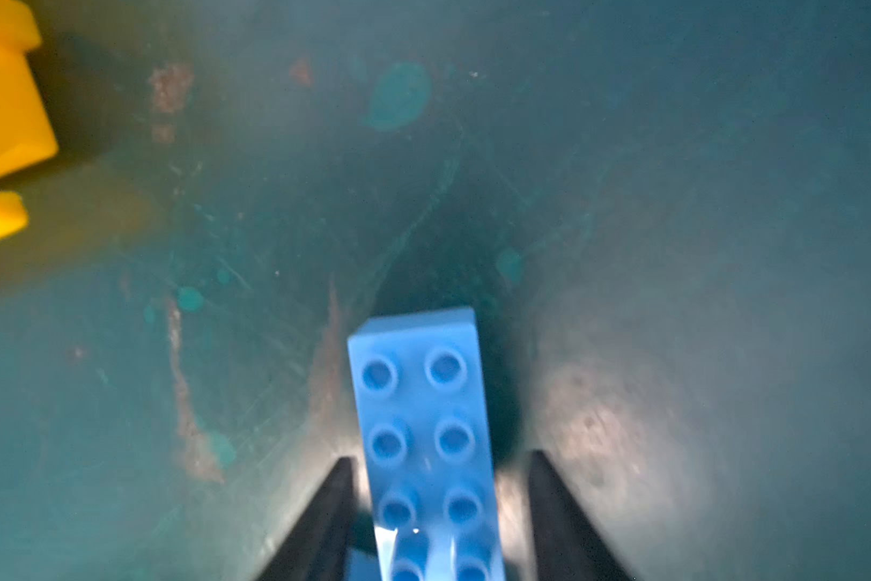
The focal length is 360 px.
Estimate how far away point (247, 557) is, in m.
0.12
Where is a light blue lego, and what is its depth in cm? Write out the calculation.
Pixel: (416, 372)
Edges: (367, 466), (490, 452)
Span in pixels = √((490 - 367)² + (466 - 452)²) = 124 px
Real span ≈ 2.9 cm
Depth = focal length × real span / span in pixels = 360 × 2.9 / 124 = 8.4 cm
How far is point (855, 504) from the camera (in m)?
0.10
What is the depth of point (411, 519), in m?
0.08
